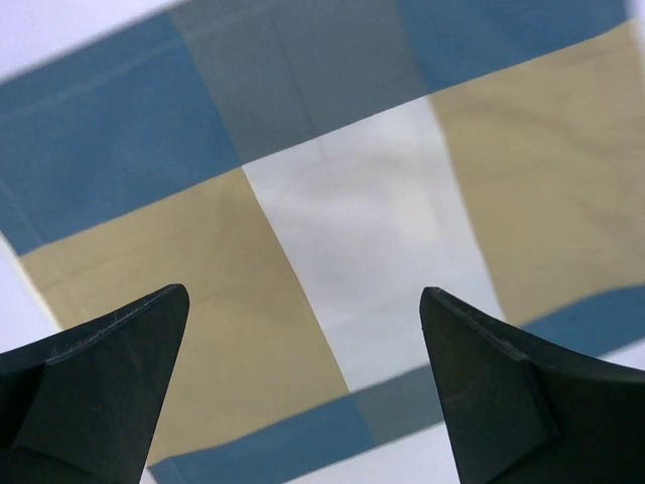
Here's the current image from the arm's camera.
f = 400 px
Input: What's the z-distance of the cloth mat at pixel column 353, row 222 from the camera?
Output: The cloth mat at pixel column 353, row 222 sits about 28.6 centimeters away.
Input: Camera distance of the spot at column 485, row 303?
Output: Somewhere near 31.1 centimeters.
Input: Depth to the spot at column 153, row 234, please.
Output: The depth is 28.0 centimeters.
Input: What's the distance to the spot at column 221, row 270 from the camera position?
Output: Estimated at 28.9 centimeters.
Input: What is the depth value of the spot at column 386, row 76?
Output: About 26.5 centimeters from the camera.
